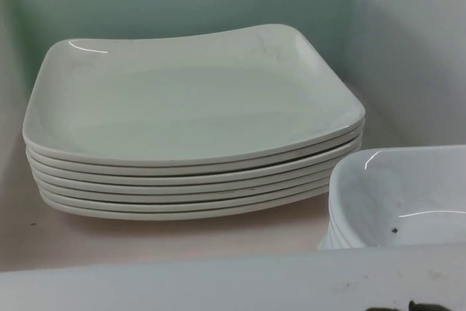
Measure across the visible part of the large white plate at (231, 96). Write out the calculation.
True size ≈ 23.5 cm
Edges: (27, 110), (345, 86)
Apparent size = √((345 − 27)² + (110 − 86)²) = 319 px
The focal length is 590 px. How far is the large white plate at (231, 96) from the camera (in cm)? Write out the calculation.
Distance = focal length × true size / apparent size = 590 × 23.5 / 319 = 43.5 cm
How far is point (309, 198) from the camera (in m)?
0.415
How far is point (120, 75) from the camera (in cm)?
52.5
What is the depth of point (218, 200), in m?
0.379
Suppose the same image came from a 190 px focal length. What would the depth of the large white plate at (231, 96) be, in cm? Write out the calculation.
Distance = focal length × true size / apparent size = 190 × 23.5 / 319 = 14.0 cm
